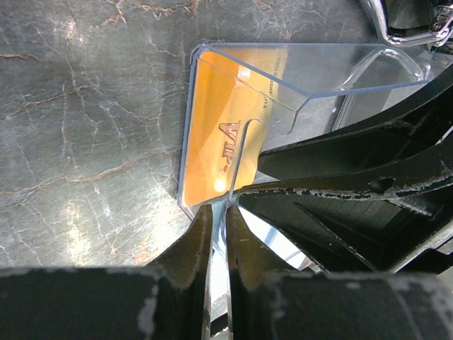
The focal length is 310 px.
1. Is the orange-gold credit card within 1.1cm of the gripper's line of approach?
No.
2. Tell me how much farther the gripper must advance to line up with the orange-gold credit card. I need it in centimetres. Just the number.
5.1
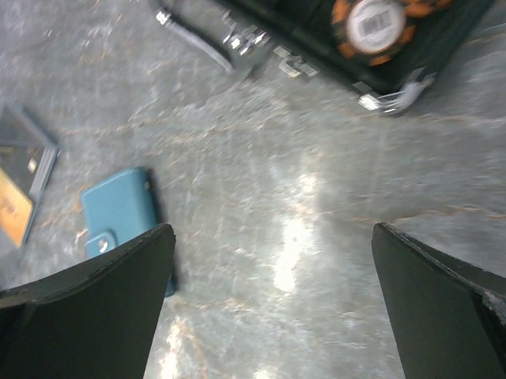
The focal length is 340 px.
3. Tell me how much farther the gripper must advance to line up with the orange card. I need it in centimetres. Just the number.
14.4
